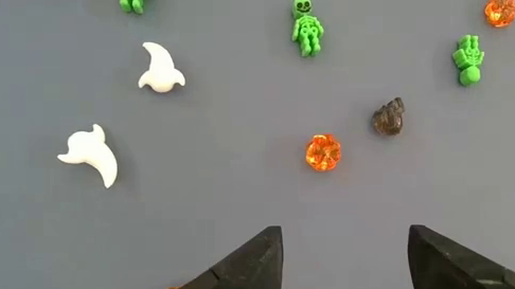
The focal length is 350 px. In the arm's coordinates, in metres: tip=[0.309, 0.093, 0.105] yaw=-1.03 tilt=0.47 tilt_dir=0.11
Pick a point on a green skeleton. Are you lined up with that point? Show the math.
Green skeleton: at (308, 30)
Going straight down, the gripper lands at: (290, 230)
Gap right in the picture ≈ 0.009 m
Gap up in the picture ≈ 0.125 m
Picture right, in the arm's axes = (cos(yaw), sin(yaw)) = (cos(-1.03), sin(-1.03)) = (0.515, -0.857)
Picture up, in the arm's axes = (-sin(yaw), cos(yaw)) = (0.857, 0.515)
Move = gap right * picture right + gap up * picture up = 0.009 * (0.515, -0.857) + 0.125 * (0.857, 0.515) = (0.112, 0.057) m
Target = tip + move = (0.309, 0.093) + (0.112, 0.057) = (0.421, 0.150) m
Length of the move = sqrt(0.112^2 + 0.057^2) = 0.126 m
Lined up (within 0.02 m)? 0.126 >= 0.02, so no
